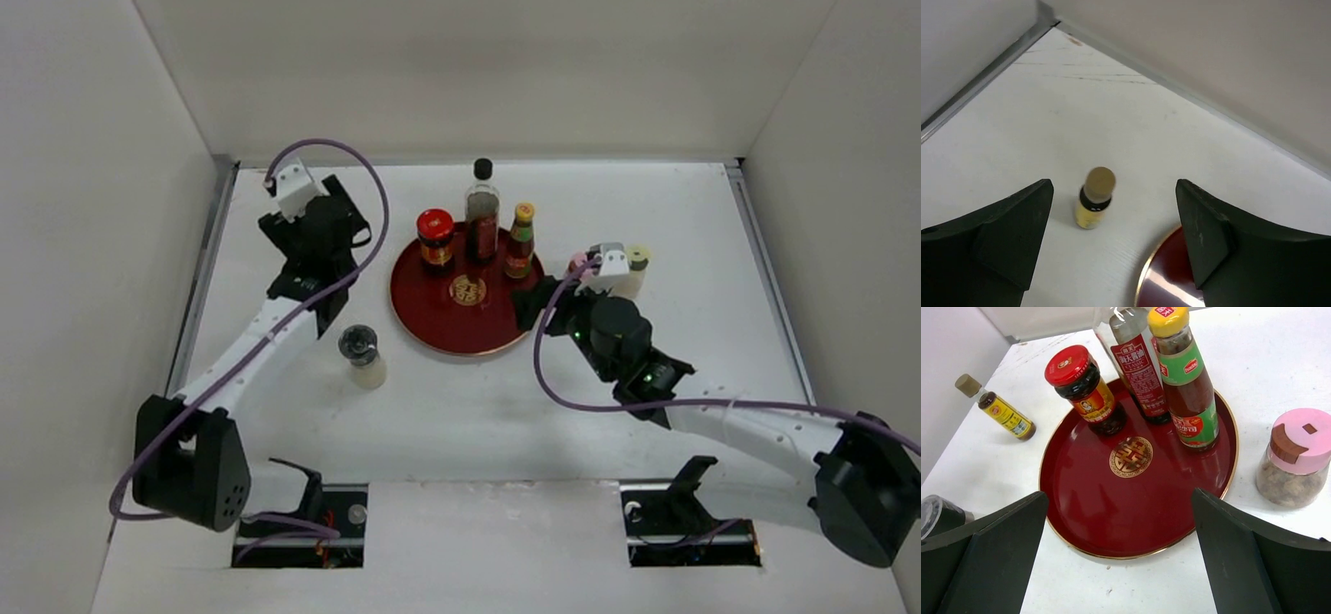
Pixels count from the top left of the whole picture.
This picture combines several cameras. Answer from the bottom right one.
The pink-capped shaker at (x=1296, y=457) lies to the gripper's right.
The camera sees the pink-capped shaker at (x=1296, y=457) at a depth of 19.6 centimetres.
